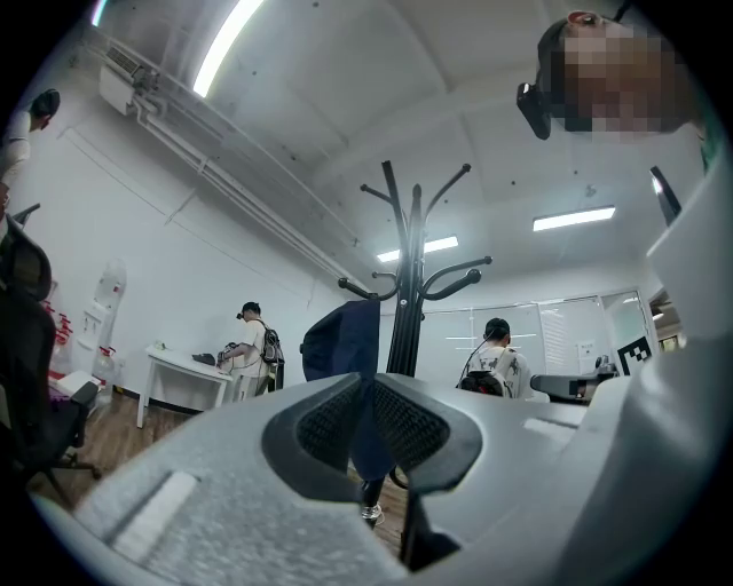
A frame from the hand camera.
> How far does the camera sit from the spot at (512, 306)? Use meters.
2.417 meters
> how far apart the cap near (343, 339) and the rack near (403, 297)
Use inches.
5.2 inches
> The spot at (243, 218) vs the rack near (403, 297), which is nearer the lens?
the rack near (403, 297)
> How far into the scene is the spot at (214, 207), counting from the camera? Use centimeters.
187.2 centimeters
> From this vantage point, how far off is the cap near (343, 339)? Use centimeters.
26.3 centimeters
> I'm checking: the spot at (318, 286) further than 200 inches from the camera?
no
